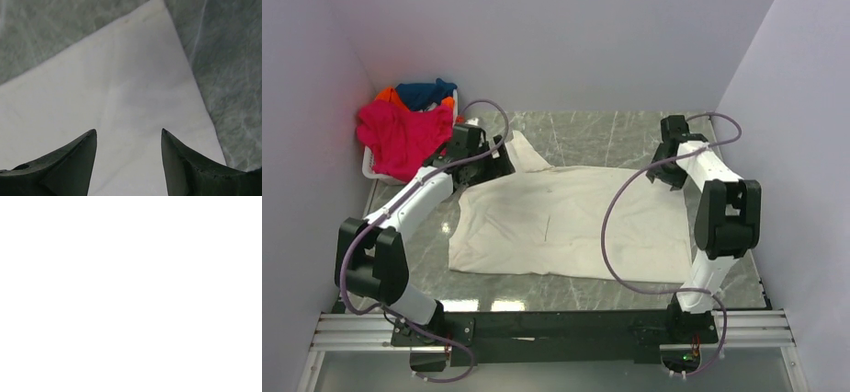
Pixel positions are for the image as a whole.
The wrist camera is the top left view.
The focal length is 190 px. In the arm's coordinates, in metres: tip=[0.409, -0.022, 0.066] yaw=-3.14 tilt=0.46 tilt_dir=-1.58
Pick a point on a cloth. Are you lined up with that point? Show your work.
Cloth: pixel (122, 93)
Going straight down, the gripper lands at: (130, 108)
Offset right in the picture ≈ -0.008 m
Offset up in the picture ≈ 0.017 m
Picture right, in the arm's axes = (cos(yaw), sin(yaw)) = (cos(-3.14), sin(-3.14)) = (-1.000, -0.002)
Picture up, in the arm's axes = (-sin(yaw), cos(yaw)) = (0.002, -1.000)
Move = offset right * picture right + offset up * picture up = -0.008 * (-1.000, -0.002) + 0.017 * (0.002, -1.000) = (0.008, -0.017) m
Goal = tip + move = (0.409, -0.022) + (0.008, -0.017) = (0.417, -0.039) m
Length of the move = sqrt(0.008^2 + (-0.017)^2) = 0.019 m
Lined up (within 0.02 m)? 0.019 < 0.02, so yes
